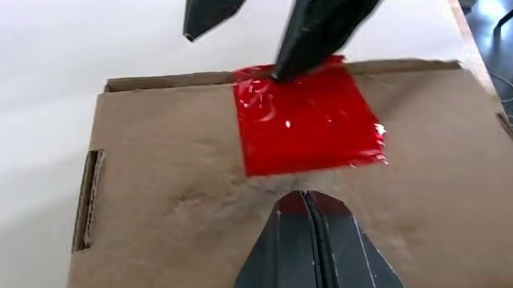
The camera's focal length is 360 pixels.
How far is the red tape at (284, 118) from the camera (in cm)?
12.4
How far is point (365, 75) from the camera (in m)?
0.131
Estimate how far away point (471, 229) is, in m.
0.104
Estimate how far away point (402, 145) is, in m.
0.122
